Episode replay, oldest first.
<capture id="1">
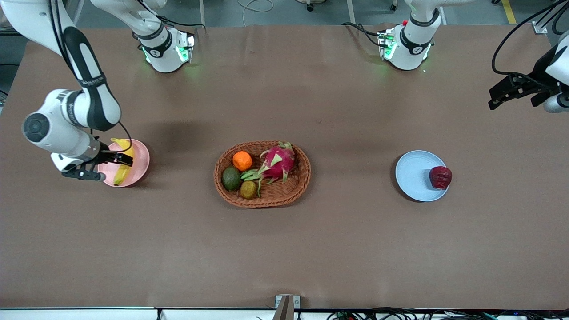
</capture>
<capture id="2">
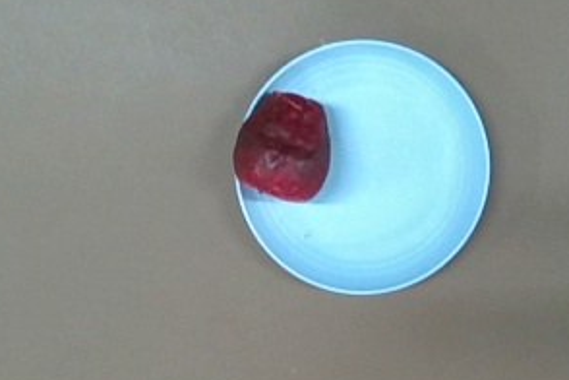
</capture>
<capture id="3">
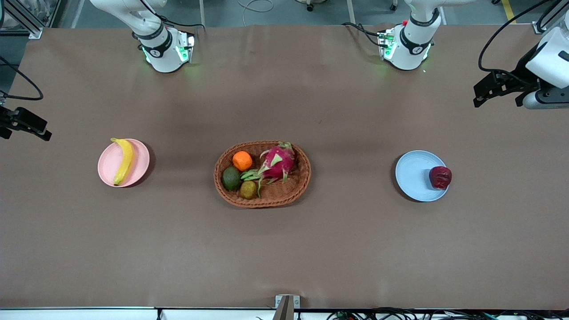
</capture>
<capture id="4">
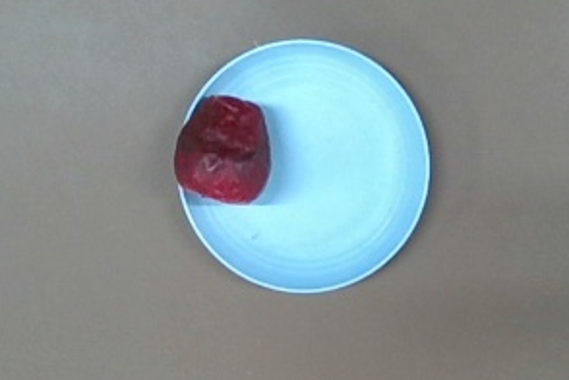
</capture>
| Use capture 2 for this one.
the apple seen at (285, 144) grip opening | 0.070 meters |
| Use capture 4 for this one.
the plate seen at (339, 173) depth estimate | 0.603 meters |
